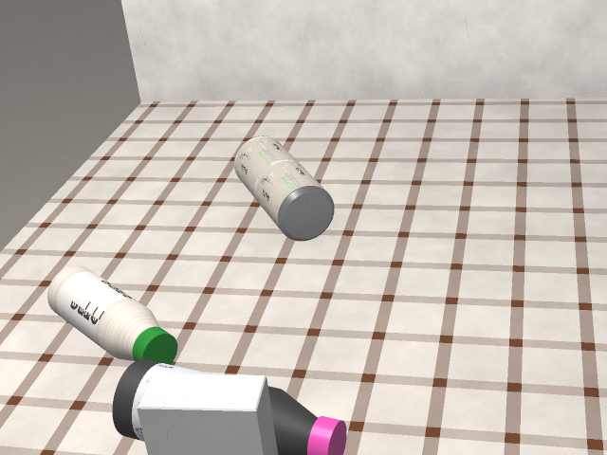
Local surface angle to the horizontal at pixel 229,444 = 90 degrees
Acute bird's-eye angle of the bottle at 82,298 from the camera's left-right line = 48 degrees
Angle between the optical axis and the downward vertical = 61 degrees
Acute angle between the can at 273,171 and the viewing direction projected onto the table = 18 degrees
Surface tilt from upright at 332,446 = 2 degrees
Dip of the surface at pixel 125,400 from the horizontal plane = 51 degrees
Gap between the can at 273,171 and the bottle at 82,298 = 15 cm
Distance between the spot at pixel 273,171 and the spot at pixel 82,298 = 22 cm
